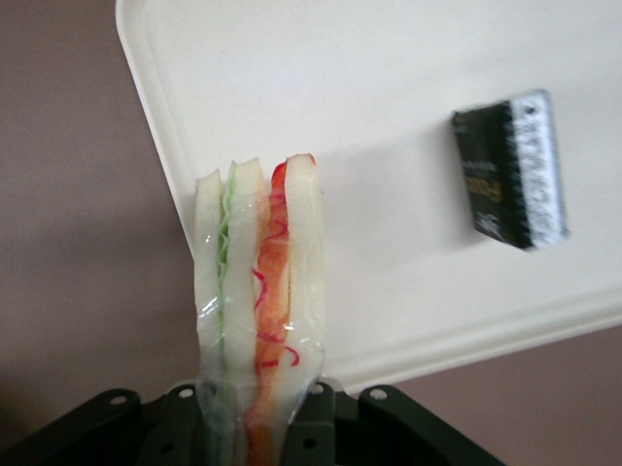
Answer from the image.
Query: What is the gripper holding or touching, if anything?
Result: A wrapped sandwich
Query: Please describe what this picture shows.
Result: A sandwich in clear wrapping is held between black gripper fingers over the edge of a whitish tray, with a small black and white package lying on the tray to the right.
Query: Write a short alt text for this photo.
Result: A black gripper holds a wrapped sandwich at the edge of a pale tray with a small dark box on it.
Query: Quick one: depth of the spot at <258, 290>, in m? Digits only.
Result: 0.12
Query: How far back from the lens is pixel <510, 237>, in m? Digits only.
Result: 0.19
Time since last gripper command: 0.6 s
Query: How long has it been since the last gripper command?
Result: It has been 0.6 s since the last gripper command.
